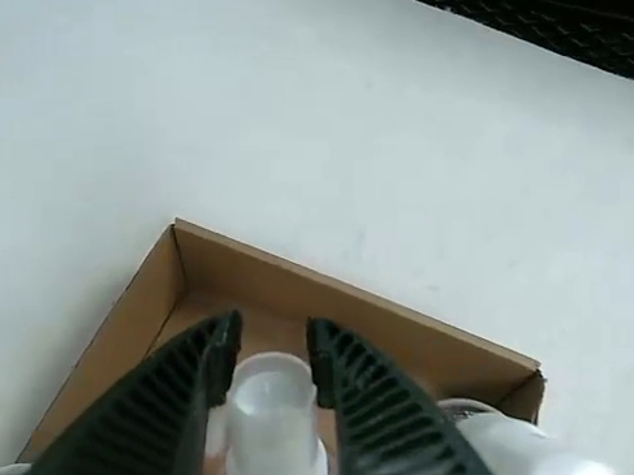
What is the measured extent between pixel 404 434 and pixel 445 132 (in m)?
0.306

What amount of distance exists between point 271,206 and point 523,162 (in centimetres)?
15.7

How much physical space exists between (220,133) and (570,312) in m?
0.224

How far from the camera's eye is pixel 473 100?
1.299 ft

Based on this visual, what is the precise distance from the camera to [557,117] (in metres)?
0.393

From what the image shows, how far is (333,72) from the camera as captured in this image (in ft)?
1.319

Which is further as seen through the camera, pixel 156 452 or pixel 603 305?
pixel 603 305

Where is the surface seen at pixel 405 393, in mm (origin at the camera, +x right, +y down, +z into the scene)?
(16, 28, 107)

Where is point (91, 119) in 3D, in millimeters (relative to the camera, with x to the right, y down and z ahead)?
(-142, -75, 366)

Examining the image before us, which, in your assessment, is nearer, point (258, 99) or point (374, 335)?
point (374, 335)

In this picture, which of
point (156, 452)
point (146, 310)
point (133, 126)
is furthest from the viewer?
point (133, 126)

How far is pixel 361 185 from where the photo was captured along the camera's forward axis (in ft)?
1.155

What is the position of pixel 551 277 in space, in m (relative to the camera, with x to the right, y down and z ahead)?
(0.126, 0.022, 0.329)

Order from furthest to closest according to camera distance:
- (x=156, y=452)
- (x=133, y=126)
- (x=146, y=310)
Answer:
(x=133, y=126)
(x=146, y=310)
(x=156, y=452)

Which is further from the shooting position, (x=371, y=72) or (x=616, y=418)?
(x=371, y=72)

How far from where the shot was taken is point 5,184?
13.23 inches

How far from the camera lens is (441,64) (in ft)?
1.353

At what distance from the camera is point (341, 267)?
1.052 feet

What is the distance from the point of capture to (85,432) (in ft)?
0.300

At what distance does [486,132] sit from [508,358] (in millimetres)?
187

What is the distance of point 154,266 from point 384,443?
0.580 ft

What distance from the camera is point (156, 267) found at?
25.5 centimetres

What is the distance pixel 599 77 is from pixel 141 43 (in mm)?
310
